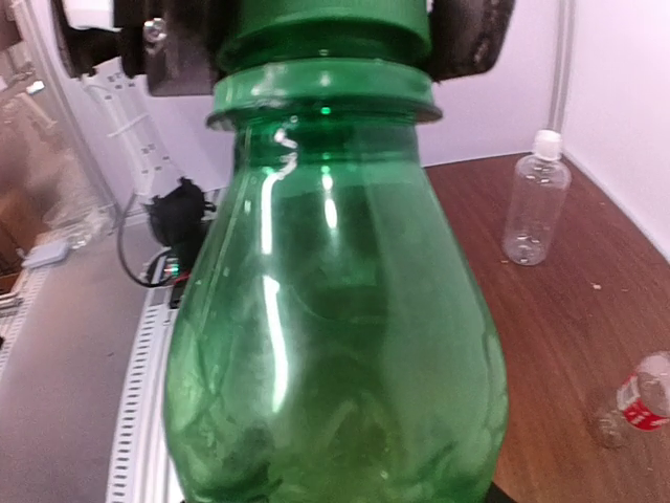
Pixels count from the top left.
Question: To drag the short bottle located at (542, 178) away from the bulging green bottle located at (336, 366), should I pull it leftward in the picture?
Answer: no

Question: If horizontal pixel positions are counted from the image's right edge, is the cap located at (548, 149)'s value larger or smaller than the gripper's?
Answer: smaller

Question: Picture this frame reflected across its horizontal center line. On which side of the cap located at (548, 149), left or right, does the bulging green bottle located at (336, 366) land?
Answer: left

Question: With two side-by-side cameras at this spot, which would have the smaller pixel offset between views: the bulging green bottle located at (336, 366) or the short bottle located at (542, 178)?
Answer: the short bottle

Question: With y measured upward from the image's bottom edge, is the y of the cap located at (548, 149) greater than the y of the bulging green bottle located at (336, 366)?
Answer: yes

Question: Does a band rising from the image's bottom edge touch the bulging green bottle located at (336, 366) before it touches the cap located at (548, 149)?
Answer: yes

